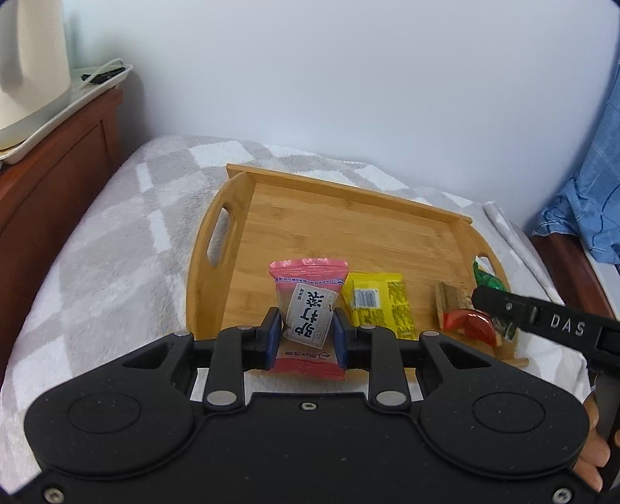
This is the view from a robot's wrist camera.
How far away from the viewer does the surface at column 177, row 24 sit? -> Close to 33.9 centimetres.
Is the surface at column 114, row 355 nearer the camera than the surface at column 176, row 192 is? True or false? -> True
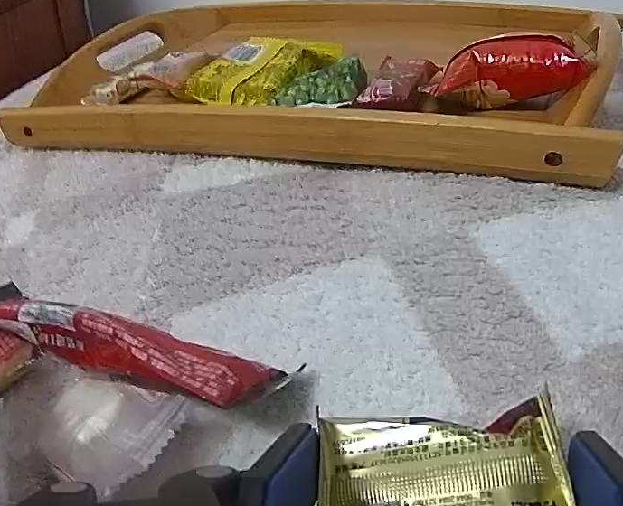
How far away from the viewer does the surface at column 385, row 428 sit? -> Close to 14.3 centimetres.
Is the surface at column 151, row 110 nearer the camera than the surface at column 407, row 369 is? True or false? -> False
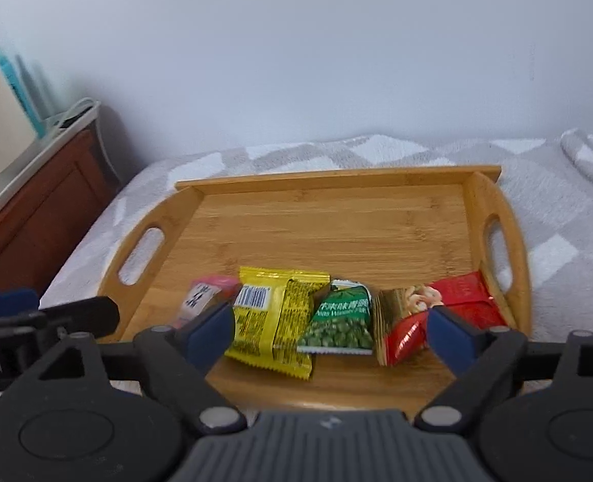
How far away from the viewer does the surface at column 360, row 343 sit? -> Close to 24.1 centimetres.
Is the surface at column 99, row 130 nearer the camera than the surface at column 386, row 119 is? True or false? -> False
